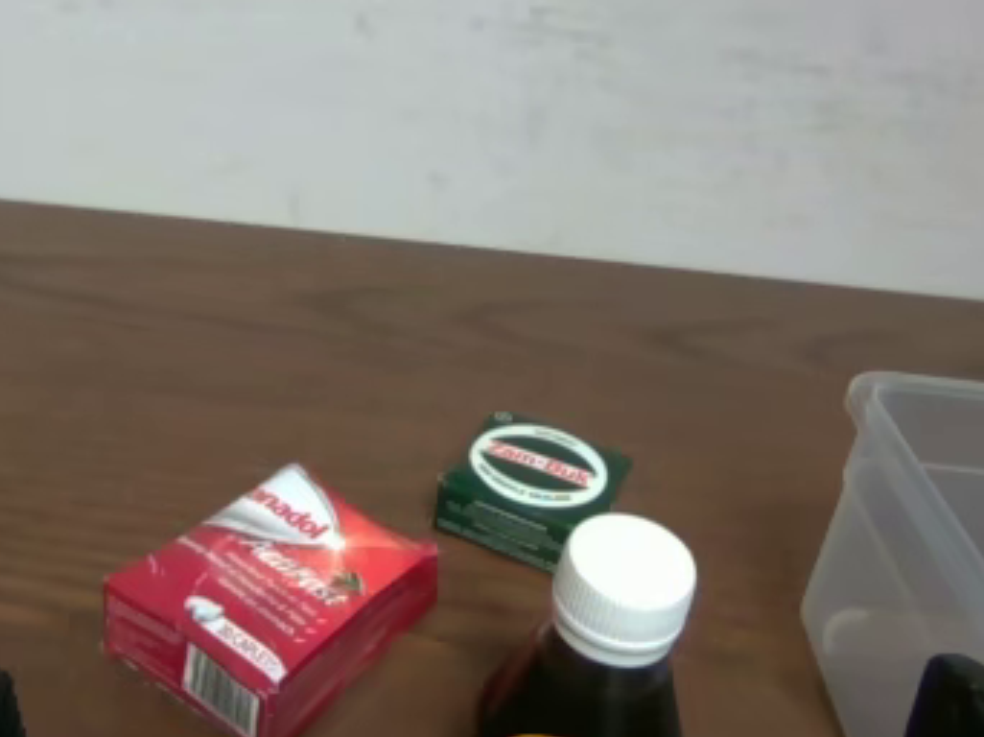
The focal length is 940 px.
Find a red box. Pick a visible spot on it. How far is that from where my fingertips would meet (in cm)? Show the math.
Where the fingertips would meet: at (436, 710), depth ≈ 9.5 cm
Red box: at (254, 611), depth ≈ 28.1 cm
Ahead = object depth - fingertip depth = 28.1 - 9.5 = 18.6 cm
Right of the fingertips ≈ -5.7 cm
Down from the fingertips ≈ 3.6 cm
Total distance = sqrt(ahead^2 + right^2 + down^2) = sqrt(18.6^2 + (-5.7)^2 + 3.6^2) = 19.8 cm
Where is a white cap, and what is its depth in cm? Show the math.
Position in the image: (625, 577)
Opposite edges: (599, 661), (646, 519)
Size in the image = sqrt((646 - 599)^2 + (661 - 519)^2) = 150 px
Actual size ≈ 3.4 cm
Depth = focal length * actual size / size in the image = 940 * 3.4 / 150 = 21.3 cm
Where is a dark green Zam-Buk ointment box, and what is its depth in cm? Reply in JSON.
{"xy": [536, 479], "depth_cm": 37.1}
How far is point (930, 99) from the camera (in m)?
0.569
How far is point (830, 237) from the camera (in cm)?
61.7
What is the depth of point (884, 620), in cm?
28.7
